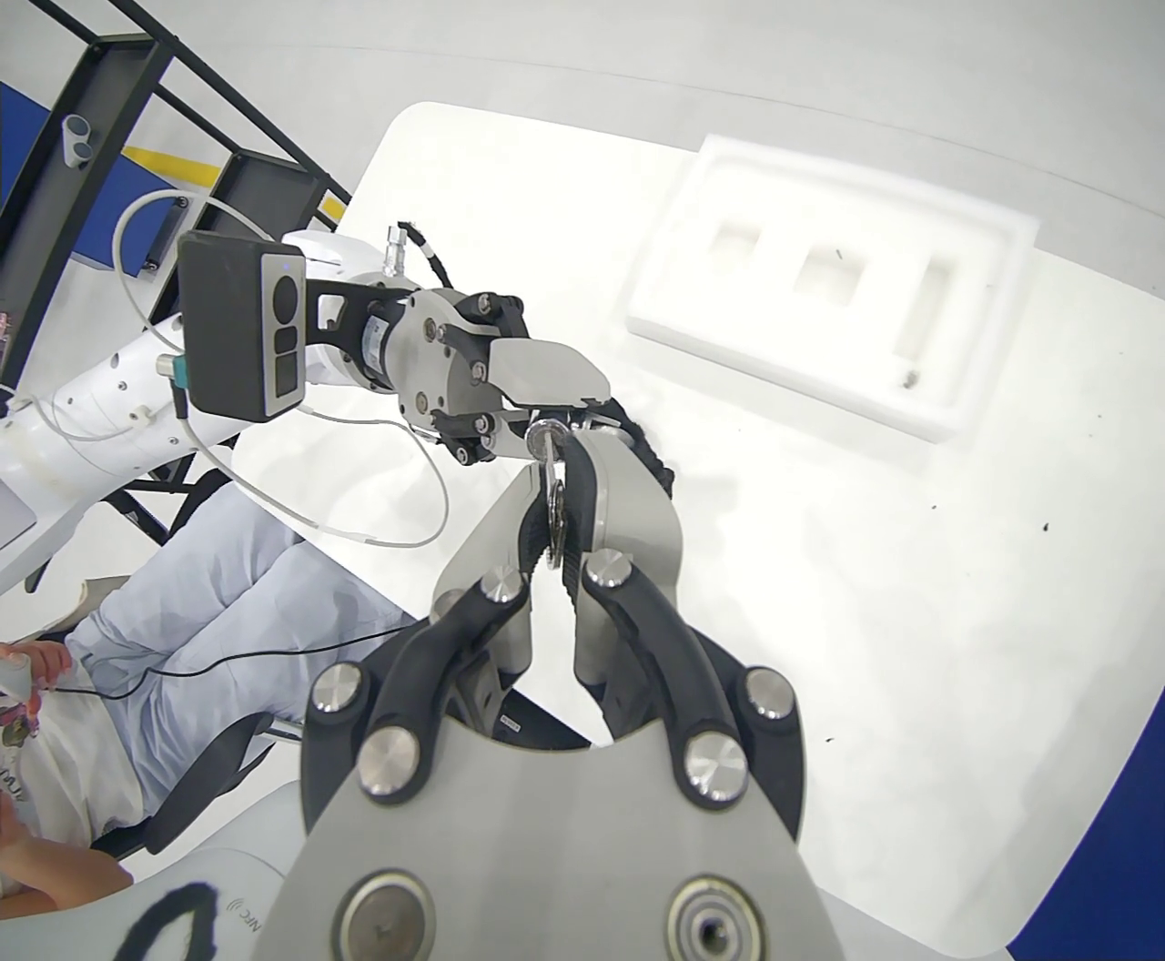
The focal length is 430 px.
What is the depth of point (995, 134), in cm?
89.6
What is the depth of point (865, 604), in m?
0.367
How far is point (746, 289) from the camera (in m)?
0.395
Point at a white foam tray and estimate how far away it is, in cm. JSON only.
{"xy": [867, 291], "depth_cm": 36.6}
